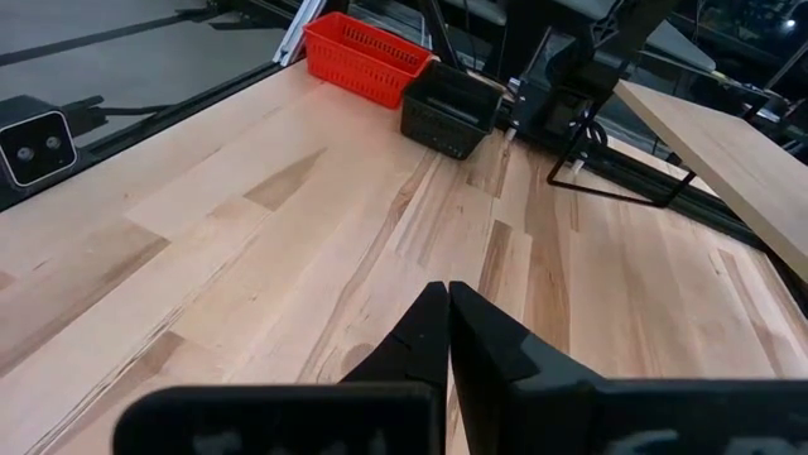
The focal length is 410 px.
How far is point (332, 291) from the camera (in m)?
0.30
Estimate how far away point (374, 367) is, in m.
0.06
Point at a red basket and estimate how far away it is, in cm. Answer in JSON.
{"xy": [362, 58], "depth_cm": 51.0}
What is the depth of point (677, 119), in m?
0.40
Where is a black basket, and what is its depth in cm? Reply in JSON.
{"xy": [452, 101], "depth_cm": 58.5}
